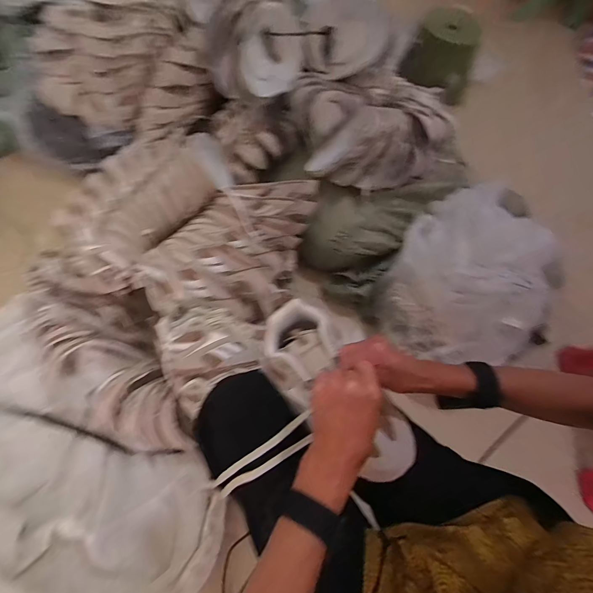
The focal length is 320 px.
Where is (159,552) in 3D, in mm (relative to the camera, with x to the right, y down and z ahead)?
(-277, 516, 654)

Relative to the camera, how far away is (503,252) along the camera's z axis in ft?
2.29

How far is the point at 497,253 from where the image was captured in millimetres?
705

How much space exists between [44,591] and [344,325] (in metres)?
0.80

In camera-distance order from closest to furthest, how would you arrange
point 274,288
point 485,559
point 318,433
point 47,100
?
point 318,433 < point 485,559 < point 274,288 < point 47,100

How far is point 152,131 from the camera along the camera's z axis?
974mm

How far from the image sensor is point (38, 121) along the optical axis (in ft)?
3.27

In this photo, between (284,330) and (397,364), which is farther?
(284,330)

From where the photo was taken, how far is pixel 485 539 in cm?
36.4

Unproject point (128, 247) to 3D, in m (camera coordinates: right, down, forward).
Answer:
(-0.341, -0.099, 0.658)

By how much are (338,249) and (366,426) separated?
0.63 m

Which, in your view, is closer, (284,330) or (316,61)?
(284,330)

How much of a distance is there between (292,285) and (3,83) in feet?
3.80

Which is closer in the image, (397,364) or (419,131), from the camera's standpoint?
(397,364)

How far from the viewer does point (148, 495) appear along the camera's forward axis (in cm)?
67.8

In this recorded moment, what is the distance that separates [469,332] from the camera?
0.78 metres

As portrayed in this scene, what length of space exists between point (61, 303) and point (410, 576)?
79.5 centimetres

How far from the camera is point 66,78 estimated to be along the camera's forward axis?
884mm

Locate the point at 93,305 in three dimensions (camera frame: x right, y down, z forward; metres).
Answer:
(-0.457, 0.019, 0.731)

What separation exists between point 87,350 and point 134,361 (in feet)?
0.34

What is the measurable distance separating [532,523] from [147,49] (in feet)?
4.07

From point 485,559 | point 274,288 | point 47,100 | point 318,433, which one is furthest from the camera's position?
point 47,100

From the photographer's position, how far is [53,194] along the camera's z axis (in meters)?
1.06
